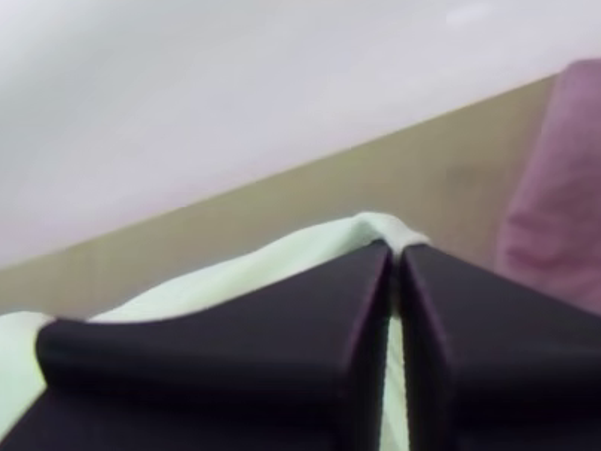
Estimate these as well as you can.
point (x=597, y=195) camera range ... 18.1 cm
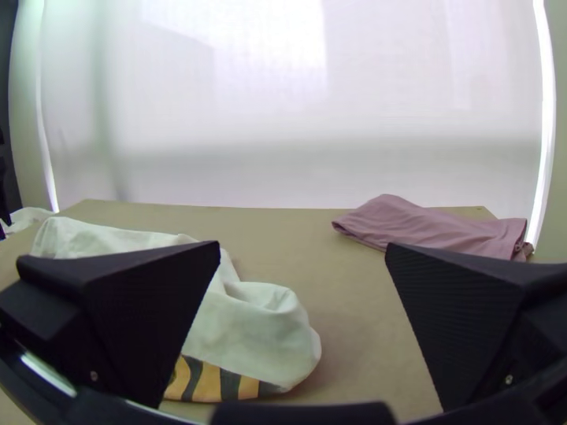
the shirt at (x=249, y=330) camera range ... 18.8 cm
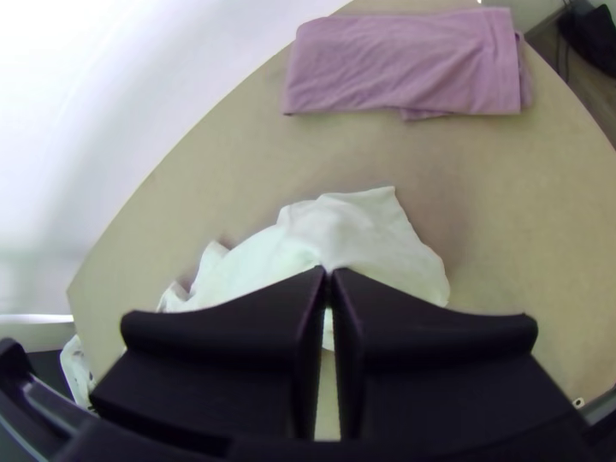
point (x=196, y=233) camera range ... 43.5 cm
